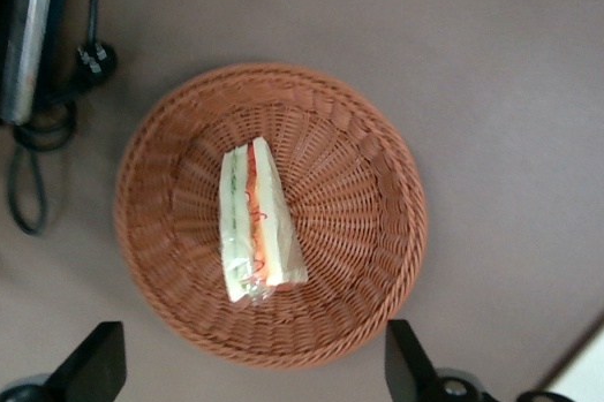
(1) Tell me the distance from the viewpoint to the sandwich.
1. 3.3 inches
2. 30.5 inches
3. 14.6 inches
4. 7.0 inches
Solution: 3
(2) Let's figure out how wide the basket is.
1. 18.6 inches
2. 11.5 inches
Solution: 2
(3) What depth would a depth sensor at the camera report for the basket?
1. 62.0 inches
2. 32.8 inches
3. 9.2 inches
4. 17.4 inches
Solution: 4
